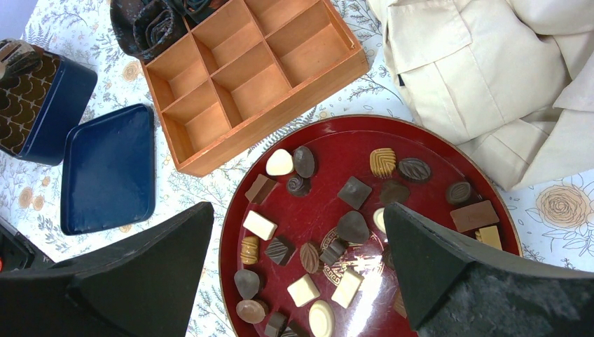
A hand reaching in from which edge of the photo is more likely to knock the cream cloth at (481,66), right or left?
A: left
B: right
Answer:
B
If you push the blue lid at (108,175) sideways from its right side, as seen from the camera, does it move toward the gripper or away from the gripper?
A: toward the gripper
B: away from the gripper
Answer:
B
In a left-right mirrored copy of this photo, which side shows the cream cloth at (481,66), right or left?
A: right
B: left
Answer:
B
